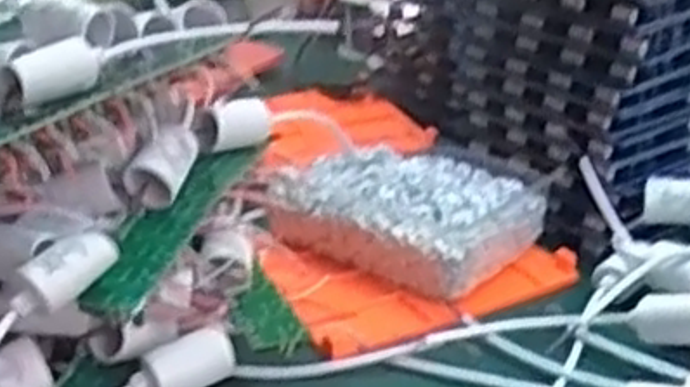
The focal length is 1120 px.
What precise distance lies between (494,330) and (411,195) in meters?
0.130

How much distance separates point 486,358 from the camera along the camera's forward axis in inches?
26.40

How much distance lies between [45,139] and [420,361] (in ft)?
0.841

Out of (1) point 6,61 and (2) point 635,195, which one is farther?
(2) point 635,195

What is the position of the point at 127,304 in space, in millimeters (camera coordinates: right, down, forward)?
(-108, 55, 550)

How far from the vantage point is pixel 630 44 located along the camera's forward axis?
724 mm

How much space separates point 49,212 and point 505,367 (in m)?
0.279

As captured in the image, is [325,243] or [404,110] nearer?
[325,243]

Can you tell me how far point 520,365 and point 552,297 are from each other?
9.4 cm

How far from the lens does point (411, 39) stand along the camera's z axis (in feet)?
3.581

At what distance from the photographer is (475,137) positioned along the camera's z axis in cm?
86.9

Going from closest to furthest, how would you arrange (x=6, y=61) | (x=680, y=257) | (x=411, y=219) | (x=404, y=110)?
(x=6, y=61) < (x=680, y=257) < (x=411, y=219) < (x=404, y=110)

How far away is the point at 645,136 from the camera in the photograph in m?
0.765

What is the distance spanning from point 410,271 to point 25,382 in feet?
0.905

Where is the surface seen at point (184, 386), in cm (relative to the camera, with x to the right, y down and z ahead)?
(-8.5, 10.1, 58.6)

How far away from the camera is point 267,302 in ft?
2.029

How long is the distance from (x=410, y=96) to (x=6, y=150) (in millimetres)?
531

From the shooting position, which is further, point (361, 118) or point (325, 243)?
point (361, 118)

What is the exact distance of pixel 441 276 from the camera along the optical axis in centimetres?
72.1

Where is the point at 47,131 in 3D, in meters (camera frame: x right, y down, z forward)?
(-0.148, -0.031, 0.552)

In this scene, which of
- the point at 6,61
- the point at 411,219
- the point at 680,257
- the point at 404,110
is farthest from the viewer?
the point at 404,110

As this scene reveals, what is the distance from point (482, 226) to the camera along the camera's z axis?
0.733 meters

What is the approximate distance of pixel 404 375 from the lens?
652mm
